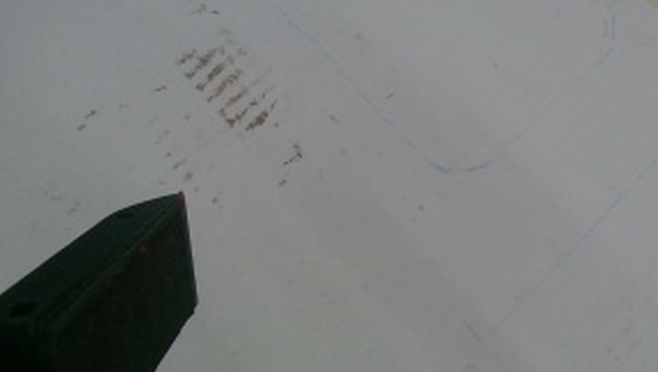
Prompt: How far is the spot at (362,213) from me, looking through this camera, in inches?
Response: Around 11.8 in.

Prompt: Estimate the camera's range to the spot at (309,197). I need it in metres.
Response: Around 0.305 m.

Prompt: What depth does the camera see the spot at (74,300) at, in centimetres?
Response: Around 6.5 cm.

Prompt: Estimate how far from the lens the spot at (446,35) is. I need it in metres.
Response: Around 0.329 m.

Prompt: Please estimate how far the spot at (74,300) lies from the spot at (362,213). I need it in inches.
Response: Around 9.5 in.

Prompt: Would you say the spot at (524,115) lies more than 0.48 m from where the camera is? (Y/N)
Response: N.

